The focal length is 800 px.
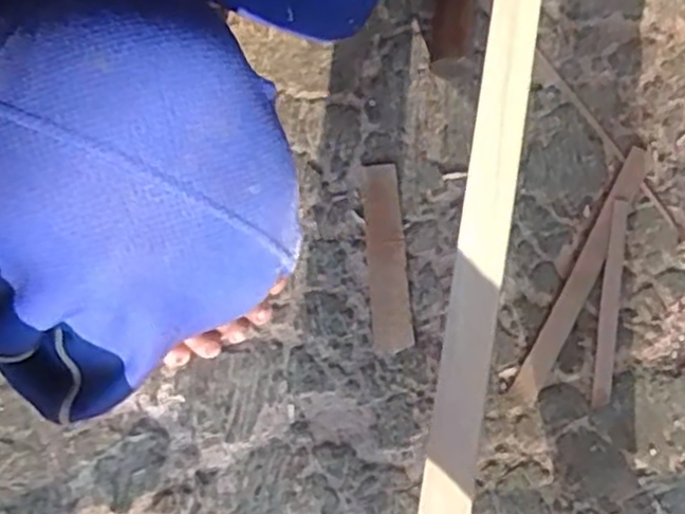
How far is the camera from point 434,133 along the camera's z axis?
25.78 inches

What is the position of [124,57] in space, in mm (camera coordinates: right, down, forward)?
(-61, -56, 229)

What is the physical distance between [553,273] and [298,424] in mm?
227

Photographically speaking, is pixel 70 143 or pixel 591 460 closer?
pixel 70 143

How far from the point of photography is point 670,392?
0.584 metres

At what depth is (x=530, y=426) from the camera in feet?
1.904

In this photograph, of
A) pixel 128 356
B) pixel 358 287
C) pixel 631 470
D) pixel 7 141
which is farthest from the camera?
pixel 358 287

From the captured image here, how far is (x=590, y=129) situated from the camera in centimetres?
64.9

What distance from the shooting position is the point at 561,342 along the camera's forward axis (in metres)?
0.599

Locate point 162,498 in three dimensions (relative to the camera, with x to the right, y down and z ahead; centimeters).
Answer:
(-12.8, 17.2, 57.9)

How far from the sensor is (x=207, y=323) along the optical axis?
0.920 feet

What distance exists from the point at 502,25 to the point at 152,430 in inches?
14.73

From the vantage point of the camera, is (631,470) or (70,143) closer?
(70,143)

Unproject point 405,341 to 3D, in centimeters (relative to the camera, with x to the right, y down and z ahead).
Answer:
(4.8, 6.4, 60.7)

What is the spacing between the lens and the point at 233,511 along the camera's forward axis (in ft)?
1.889

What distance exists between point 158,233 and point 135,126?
3.2 centimetres

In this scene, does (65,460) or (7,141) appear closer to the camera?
(7,141)

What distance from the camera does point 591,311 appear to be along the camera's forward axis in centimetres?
60.5

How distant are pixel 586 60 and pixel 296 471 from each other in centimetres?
41.0

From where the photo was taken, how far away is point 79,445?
0.592 metres

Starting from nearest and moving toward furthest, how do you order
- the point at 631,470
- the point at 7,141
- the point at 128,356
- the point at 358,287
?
1. the point at 7,141
2. the point at 128,356
3. the point at 631,470
4. the point at 358,287

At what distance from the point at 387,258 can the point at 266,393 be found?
0.139m

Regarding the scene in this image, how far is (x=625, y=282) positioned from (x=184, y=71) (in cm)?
46.7
